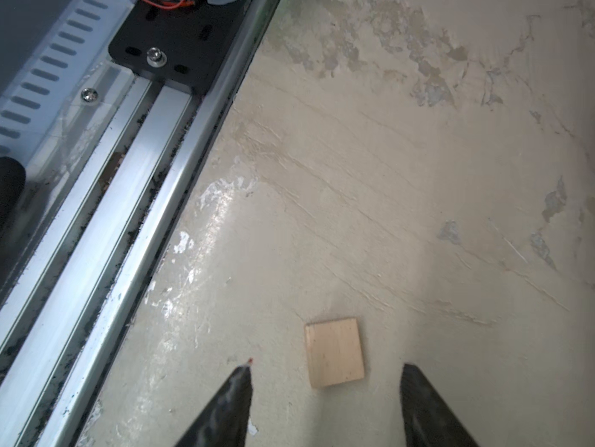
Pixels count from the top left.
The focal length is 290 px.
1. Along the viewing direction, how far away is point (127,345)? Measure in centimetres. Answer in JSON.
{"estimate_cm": 17.2}
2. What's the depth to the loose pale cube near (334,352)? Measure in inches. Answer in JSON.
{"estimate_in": 6.1}
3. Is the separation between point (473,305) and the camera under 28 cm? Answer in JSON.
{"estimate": true}
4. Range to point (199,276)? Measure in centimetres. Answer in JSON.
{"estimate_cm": 18.3}
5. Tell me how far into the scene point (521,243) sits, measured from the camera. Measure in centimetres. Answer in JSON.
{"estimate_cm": 19.3}
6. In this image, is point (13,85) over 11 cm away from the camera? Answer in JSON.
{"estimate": true}
